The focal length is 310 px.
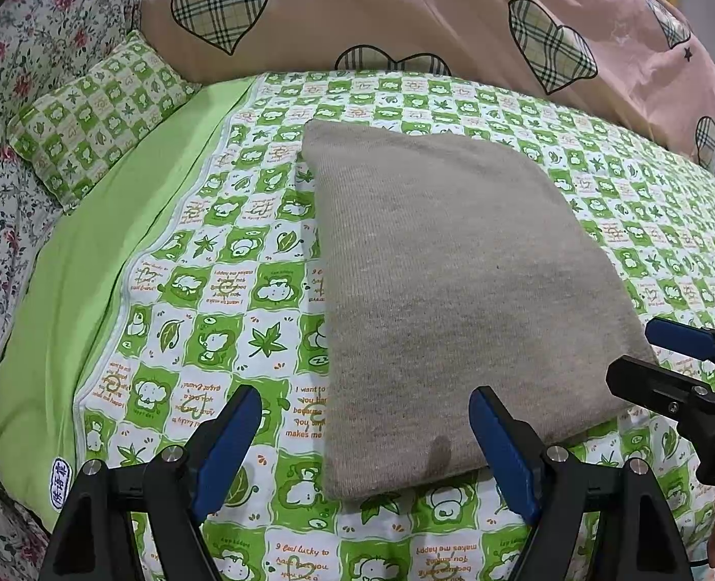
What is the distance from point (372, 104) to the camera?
0.399 metres

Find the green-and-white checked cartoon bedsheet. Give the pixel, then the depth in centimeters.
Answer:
(207, 329), 20.9 centimeters

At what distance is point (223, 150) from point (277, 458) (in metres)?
0.366

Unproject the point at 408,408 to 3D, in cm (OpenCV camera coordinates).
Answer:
(2.4, 5.5, 13.9)

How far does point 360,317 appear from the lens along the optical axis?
15.6cm

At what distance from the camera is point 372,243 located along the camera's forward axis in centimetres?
17.8

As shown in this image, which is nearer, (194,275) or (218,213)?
(194,275)

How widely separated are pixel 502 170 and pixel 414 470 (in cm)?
25.1

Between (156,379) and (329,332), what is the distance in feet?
0.444

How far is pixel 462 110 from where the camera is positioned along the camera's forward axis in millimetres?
405

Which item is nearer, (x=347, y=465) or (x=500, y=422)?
(x=500, y=422)

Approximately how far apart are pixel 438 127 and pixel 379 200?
0.794 feet

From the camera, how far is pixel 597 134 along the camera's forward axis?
39.8 centimetres

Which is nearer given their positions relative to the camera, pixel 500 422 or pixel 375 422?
pixel 500 422

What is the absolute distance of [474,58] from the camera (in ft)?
1.346

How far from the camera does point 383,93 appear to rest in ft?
1.366

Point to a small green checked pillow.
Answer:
(96, 115)

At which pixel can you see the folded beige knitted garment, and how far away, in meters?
(453, 293), 0.162 meters

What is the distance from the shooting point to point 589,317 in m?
0.166

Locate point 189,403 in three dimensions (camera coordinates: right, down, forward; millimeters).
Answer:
(-109, 71, 174)
